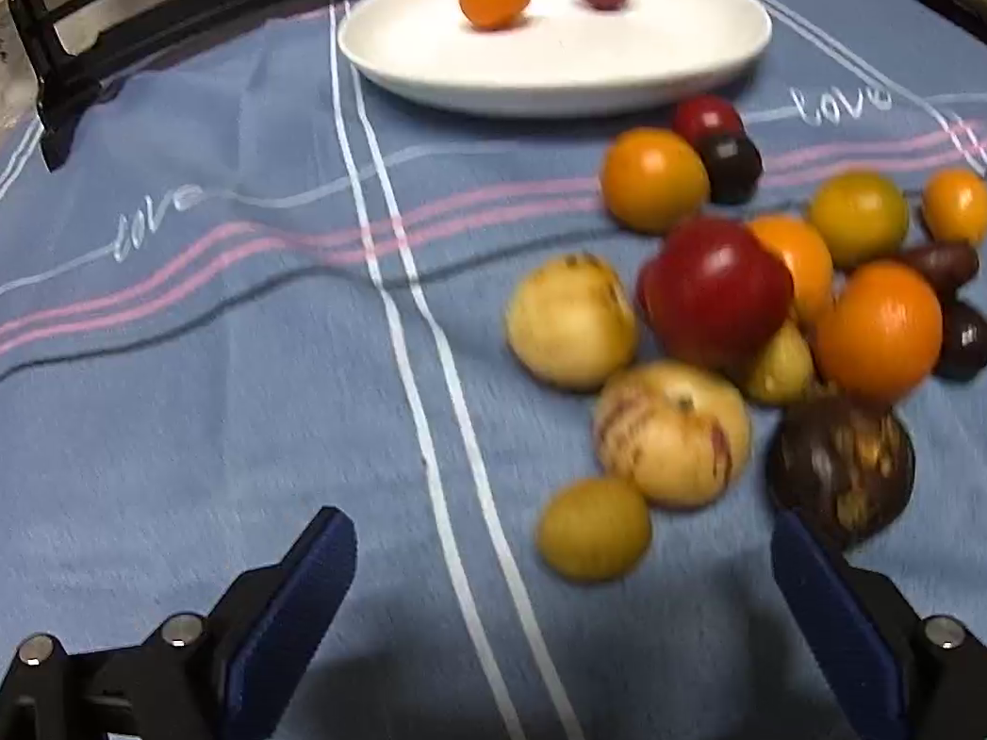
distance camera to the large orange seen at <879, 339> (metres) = 0.14
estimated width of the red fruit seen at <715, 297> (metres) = 0.04
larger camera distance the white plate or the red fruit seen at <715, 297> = white plate
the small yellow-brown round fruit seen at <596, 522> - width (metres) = 0.03
